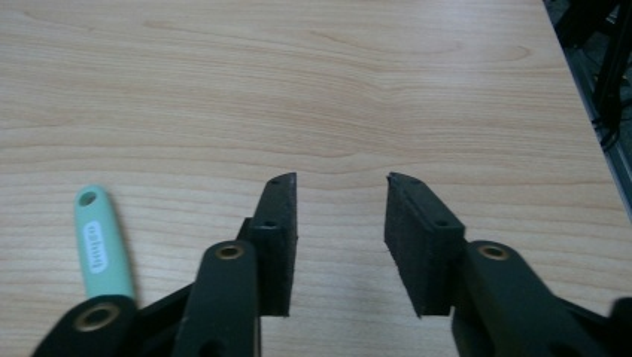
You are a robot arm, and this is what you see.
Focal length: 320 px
**Question:** Say how far the teal handle near (100, 243) is from point (544, 148). Answer in metres.
**Answer:** 0.217 metres

**Question:** what depth is the teal handle near (100, 243) at
Answer in metres.
**Answer:** 0.135 metres

**Question:** What's the range from the camera to point (377, 231) (metres)?
**Answer:** 0.145 metres

**Question:** Which is the more faraway one, point (36, 210) or point (61, 124)?
**Answer:** point (61, 124)

